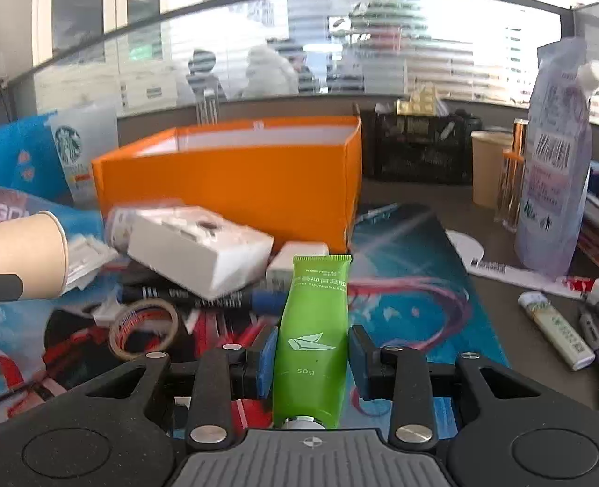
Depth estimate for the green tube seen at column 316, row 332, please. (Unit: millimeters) ~124 millimeters
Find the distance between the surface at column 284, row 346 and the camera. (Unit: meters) ~0.119 meters
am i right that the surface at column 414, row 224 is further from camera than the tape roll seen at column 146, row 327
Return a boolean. true
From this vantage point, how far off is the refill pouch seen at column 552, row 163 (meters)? ~0.232 meters
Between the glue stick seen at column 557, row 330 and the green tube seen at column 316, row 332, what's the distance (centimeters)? ~18.8 centimeters
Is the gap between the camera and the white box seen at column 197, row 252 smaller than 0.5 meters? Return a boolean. true
